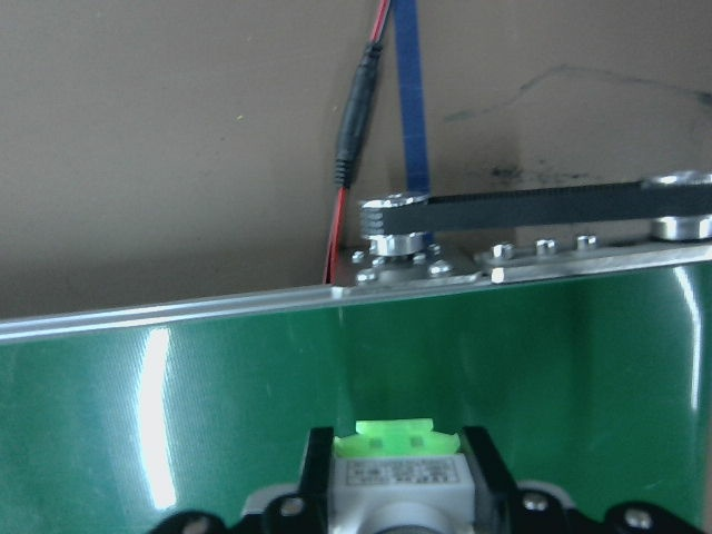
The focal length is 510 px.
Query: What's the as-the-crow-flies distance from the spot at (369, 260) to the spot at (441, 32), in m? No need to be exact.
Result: About 0.10 meters.
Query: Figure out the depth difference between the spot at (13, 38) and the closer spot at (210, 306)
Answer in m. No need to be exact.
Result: About 0.04 meters.
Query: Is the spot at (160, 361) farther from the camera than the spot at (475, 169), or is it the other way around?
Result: The spot at (475, 169).
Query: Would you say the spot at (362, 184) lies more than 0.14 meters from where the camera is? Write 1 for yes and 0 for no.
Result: 1
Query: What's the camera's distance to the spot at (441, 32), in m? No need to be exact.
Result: About 0.21 meters.
